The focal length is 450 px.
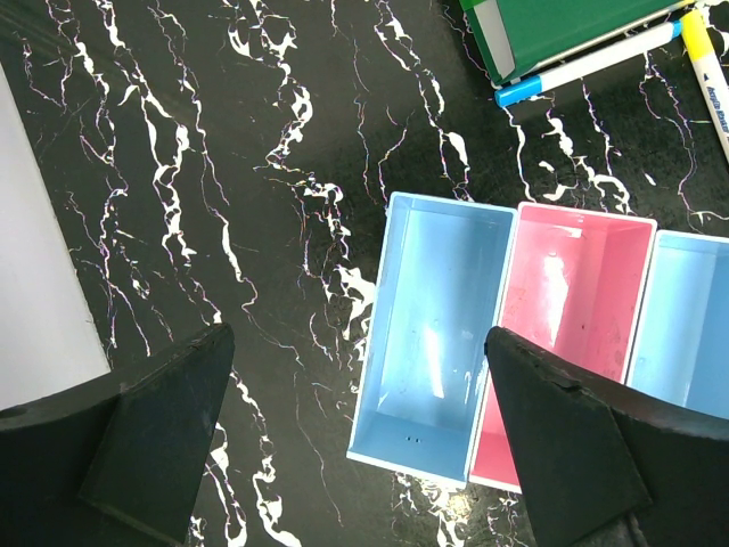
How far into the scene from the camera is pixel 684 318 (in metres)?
0.303

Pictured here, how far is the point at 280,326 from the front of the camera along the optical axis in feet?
1.187

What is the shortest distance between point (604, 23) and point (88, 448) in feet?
0.972

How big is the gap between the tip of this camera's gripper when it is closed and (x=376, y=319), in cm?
13.3

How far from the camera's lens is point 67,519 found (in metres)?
0.069

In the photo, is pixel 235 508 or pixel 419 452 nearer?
pixel 419 452

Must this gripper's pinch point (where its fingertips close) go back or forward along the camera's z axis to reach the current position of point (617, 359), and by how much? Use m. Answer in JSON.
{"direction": "forward", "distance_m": 0.108}

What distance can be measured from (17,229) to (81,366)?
0.131m

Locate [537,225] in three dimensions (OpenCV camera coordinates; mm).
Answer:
(122, -38, 317)

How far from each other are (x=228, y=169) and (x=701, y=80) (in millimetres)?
347

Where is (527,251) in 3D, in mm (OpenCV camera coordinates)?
(117, -19, 319)

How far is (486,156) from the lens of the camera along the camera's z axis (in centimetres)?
32.6

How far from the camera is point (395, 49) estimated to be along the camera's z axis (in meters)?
0.334

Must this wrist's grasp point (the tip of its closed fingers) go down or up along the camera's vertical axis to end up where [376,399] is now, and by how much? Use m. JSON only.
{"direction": "down", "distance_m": 0.072}

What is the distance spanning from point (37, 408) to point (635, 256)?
0.280 metres

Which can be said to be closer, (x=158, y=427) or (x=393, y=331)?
(x=158, y=427)

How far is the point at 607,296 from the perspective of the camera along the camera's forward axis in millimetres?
289

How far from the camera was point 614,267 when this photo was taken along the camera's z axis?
0.286 metres

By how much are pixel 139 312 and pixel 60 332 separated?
0.247 feet

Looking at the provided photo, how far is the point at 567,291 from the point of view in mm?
316

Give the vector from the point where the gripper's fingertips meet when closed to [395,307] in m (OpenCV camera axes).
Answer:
(0.025, 0.003, 0.191)

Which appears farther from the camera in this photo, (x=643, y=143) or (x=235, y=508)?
(x=235, y=508)

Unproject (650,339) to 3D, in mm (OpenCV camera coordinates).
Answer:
(199, 43, 307)

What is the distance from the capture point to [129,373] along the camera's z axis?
0.099 m

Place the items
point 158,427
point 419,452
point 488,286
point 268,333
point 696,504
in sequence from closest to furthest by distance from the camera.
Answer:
1. point 696,504
2. point 158,427
3. point 419,452
4. point 488,286
5. point 268,333

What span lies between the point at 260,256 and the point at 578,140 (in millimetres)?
255

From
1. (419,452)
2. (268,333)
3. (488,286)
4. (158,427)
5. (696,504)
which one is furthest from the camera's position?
(268,333)
